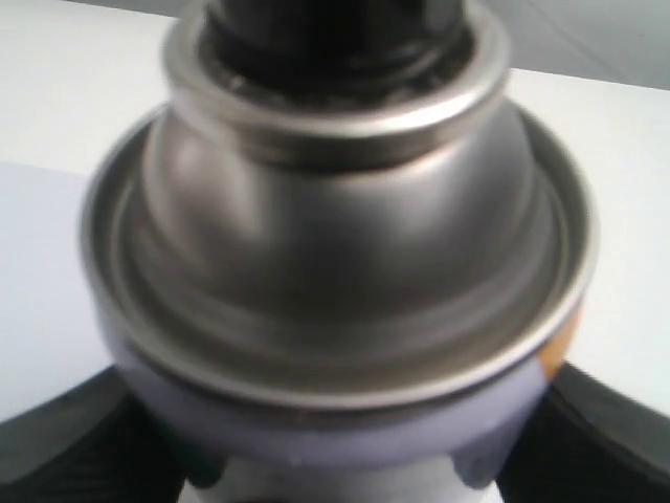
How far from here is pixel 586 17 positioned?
0.388 m

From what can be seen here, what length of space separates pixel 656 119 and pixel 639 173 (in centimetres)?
5.9

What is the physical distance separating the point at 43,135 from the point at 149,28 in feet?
0.433

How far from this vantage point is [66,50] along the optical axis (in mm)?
345

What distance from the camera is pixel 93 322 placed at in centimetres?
20.2

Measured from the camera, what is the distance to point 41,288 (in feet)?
0.695

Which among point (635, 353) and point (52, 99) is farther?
point (52, 99)

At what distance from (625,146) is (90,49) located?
0.339 metres

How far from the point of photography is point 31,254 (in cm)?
22.4

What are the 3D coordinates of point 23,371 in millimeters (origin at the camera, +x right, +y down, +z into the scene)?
(-111, 51, 187)

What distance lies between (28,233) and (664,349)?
0.271 metres

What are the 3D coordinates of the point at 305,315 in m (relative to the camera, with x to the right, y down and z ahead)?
(-0.006, 0.017, 0.100)

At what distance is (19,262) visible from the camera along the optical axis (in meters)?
0.221

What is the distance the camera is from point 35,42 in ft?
1.154

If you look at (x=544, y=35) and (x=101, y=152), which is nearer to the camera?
(x=101, y=152)

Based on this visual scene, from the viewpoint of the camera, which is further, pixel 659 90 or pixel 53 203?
pixel 659 90

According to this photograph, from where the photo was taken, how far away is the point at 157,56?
345 millimetres

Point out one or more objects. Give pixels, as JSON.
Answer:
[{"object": "shiny metal dome", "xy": [335, 219]}, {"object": "nozzle", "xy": [335, 31]}]
